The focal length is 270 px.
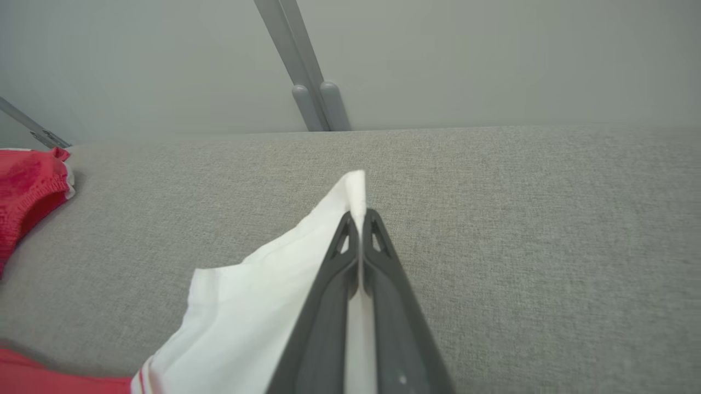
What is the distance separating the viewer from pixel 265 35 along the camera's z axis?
1.693 feet

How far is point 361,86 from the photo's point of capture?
568 mm

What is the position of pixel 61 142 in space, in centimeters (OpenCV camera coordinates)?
(-104.6, -19.4, 93.3)

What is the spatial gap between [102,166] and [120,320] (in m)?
0.26

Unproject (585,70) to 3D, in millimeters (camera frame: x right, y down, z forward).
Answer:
(407, -217, 449)

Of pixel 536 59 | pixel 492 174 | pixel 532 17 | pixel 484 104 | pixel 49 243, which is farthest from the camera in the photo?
pixel 484 104

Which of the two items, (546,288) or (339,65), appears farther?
(339,65)

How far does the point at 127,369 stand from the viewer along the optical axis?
0.577 ft

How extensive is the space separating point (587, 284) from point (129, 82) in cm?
93.9

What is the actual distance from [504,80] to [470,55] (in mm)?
86

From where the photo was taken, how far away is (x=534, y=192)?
0.627 feet

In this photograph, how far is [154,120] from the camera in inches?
30.50

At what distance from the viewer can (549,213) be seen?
17.9 centimetres

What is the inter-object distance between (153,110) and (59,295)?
676 mm

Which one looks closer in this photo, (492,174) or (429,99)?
(492,174)

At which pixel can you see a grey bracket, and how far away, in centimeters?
[311,82], 58.5 centimeters

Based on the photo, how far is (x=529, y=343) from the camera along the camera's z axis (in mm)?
138

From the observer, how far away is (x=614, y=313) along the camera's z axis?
5.43 inches
